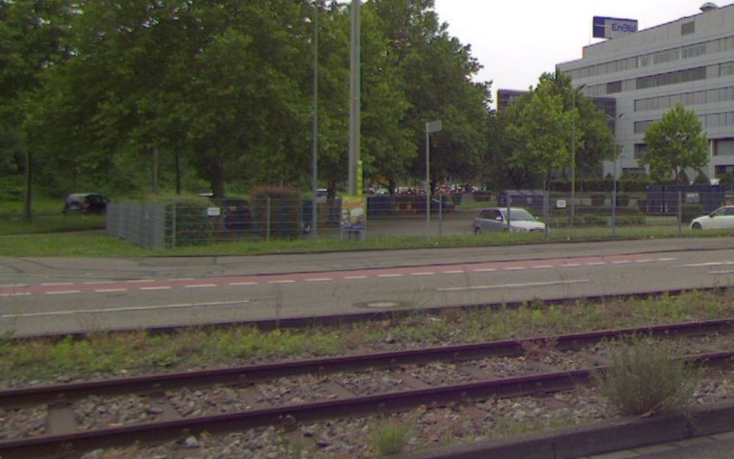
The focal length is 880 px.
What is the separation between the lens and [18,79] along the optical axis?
4372 cm

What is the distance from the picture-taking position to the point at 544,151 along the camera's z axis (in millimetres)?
68646

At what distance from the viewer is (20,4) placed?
4228cm

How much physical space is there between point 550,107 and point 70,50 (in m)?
41.2

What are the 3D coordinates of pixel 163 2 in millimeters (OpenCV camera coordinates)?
(-7907, -8783, 36950)

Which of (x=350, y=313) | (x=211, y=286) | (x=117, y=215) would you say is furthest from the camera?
(x=117, y=215)

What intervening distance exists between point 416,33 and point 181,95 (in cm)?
3001

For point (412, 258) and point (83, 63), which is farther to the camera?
point (83, 63)

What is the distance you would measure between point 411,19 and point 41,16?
99.4ft

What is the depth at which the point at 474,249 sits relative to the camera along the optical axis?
70.4 feet

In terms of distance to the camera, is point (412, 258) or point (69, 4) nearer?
point (412, 258)

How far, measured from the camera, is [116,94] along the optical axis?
40.1 m

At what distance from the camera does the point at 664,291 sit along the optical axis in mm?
11999

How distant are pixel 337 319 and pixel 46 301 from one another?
470cm

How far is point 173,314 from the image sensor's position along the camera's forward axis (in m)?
11.3

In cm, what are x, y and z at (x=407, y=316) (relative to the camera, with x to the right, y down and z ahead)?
(50, 98, 1049)

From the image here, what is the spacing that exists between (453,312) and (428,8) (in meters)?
58.0

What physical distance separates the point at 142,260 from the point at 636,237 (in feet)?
41.5

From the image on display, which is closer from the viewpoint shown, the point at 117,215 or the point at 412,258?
the point at 412,258

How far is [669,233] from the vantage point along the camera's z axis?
24890 millimetres

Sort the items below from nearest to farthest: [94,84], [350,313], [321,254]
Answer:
1. [350,313]
2. [321,254]
3. [94,84]

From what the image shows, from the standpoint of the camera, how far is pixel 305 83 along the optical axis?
47617 millimetres

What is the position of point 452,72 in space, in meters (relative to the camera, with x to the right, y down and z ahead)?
(6.72, -11.78, 68.23)
